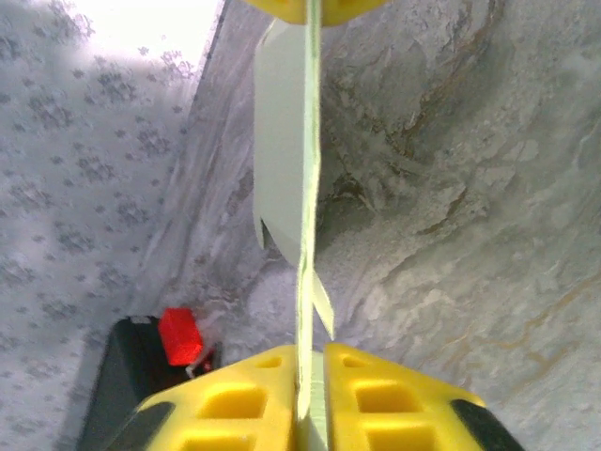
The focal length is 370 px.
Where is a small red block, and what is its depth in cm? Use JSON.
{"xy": [180, 335], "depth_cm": 40.3}
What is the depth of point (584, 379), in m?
0.157
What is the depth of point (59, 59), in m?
0.446
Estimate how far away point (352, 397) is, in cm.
6.5
